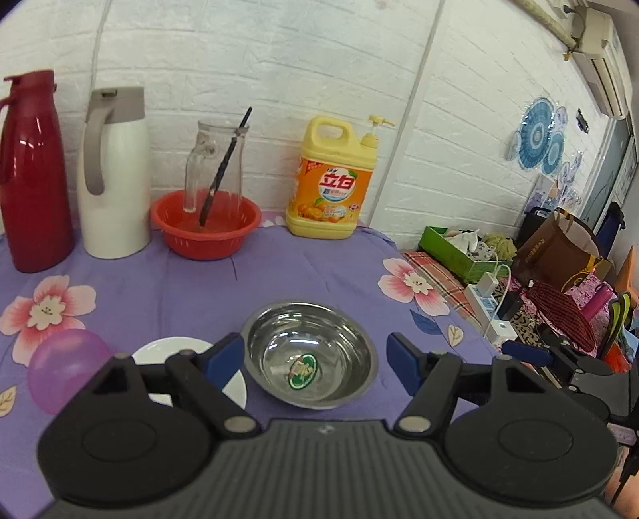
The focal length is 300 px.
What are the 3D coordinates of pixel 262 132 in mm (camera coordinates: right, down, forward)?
(-130, -257, 528)

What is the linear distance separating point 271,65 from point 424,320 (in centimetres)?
52.3

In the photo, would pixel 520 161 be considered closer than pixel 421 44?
No

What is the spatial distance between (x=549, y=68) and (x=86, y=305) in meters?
1.448

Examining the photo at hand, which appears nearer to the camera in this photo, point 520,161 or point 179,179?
point 179,179

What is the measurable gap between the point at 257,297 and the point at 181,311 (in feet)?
0.364

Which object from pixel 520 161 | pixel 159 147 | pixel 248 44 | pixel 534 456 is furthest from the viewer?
pixel 520 161

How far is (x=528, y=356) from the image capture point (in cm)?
23.5

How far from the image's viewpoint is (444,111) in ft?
2.173

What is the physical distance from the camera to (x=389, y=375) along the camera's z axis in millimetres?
349

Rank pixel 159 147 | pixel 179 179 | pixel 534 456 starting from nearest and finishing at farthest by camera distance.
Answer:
pixel 534 456 → pixel 159 147 → pixel 179 179

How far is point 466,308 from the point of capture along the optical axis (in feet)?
2.232

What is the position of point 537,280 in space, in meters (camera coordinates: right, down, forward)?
(0.749, 0.053, 0.885)

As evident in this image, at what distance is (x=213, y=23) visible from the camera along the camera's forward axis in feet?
1.164

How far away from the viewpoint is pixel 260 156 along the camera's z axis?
1.824 feet

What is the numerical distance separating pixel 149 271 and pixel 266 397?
255mm

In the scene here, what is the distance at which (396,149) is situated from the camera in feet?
2.208

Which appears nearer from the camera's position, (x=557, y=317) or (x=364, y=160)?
(x=364, y=160)

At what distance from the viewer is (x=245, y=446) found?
0.051m

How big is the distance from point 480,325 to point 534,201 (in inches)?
34.95

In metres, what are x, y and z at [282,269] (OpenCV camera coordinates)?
(-0.077, 0.006, 0.479)

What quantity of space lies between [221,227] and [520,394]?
0.456m

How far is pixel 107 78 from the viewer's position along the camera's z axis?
32.3 cm
